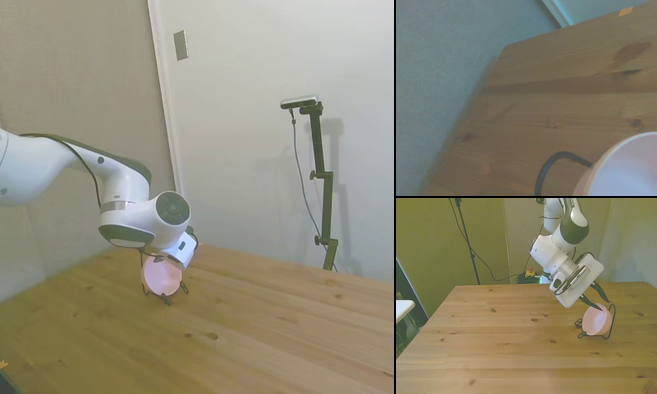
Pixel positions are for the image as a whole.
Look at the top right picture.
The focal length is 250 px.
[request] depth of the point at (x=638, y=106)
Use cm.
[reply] 30.5 centimetres.
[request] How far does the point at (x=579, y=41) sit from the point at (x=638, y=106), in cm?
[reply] 19.4 centimetres.
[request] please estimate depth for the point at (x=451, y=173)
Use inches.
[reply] 19.2 inches.
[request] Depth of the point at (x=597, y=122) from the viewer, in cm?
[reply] 33.1 centimetres.
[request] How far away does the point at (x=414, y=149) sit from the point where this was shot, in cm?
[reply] 61.0 centimetres.
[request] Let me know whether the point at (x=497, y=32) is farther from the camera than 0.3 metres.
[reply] Yes.
